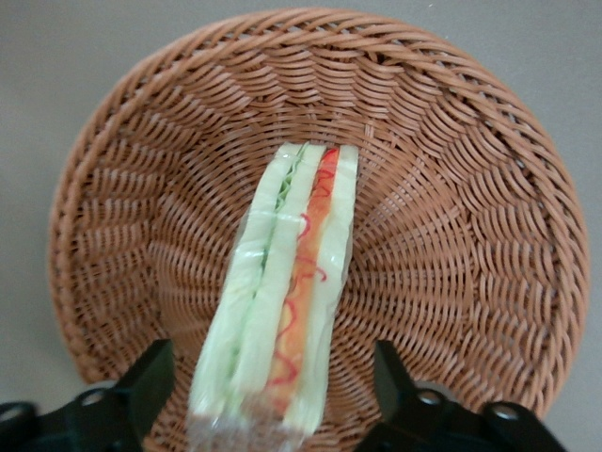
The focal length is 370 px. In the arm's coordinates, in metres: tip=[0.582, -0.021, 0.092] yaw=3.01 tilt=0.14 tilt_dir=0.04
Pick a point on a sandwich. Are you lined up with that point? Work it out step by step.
Sandwich: pixel (286, 283)
Going straight down, the gripper lands at: (276, 347)
Error right in the picture ≈ 0.005 m
Error up in the picture ≈ 0.031 m
Picture right, in the arm's axes = (cos(yaw), sin(yaw)) = (cos(3.01), sin(3.01)) = (-0.991, 0.131)
Picture up, in the arm's axes = (-sin(yaw), cos(yaw)) = (-0.131, -0.991)
Move = error right × picture right + error up × picture up = 0.005 × (-0.991, 0.131) + 0.031 × (-0.131, -0.991) = (-0.009, -0.030) m
Goal = tip + move = (0.582, -0.021) + (-0.009, -0.030) = (0.573, -0.051) m
Length of the move = √((-0.009)² + (-0.030)²) = 0.031 m
Lined up (within 0.02 m)? 0.031 ≥ 0.02, so no
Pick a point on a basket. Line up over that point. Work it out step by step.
Basket: pixel (451, 187)
Going straight down, the gripper lands at: (276, 347)
Error right in the picture ≈ 0.090 m
Error up in the picture ≈ 0.065 m
Picture right, in the arm's axes = (cos(yaw), sin(yaw)) = (cos(3.01), sin(3.01)) = (-0.991, 0.131)
Picture up, in the arm's axes = (-sin(yaw), cos(yaw)) = (-0.131, -0.991)
Move = error right × picture right + error up × picture up = 0.090 × (-0.991, 0.131) + 0.065 × (-0.131, -0.991) = (-0.098, -0.053) m
Goal = tip + move = (0.582, -0.021) + (-0.098, -0.053) = (0.484, -0.074) m
Length of the move = √((-0.098)² + (-0.053)²) = 0.111 m
Lined up before moving (within 0.02 m)? 0.111 ≥ 0.02, so no
